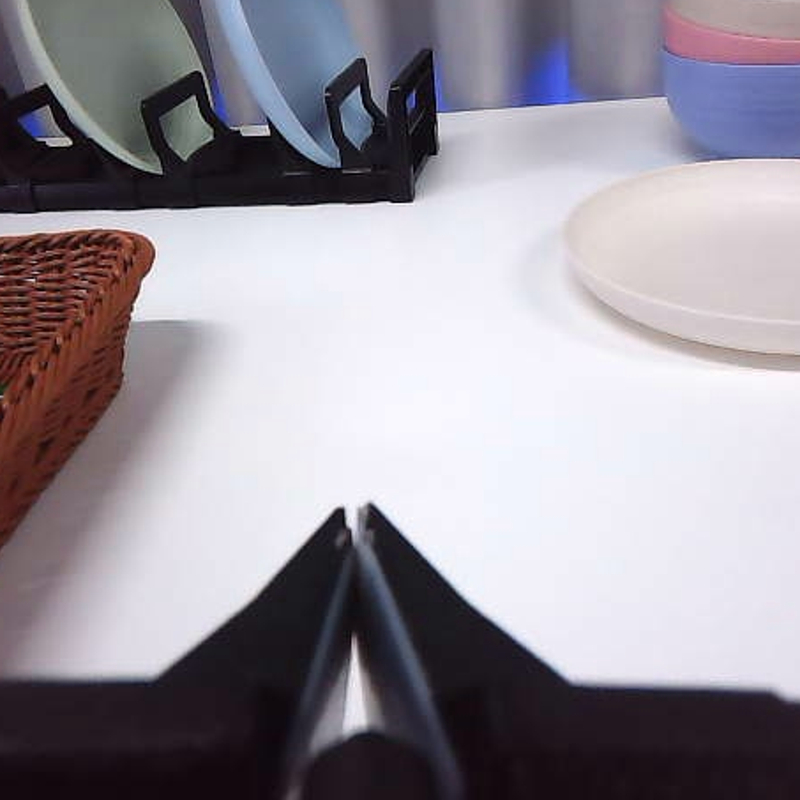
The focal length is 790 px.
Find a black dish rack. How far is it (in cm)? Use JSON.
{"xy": [7, 172], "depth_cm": 64.7}
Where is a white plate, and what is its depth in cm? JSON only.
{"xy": [763, 253], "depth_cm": 41.5}
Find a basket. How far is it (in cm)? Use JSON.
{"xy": [27, 313], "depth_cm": 40.2}
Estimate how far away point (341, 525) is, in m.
0.12
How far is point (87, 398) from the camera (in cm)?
34.0
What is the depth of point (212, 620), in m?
0.26
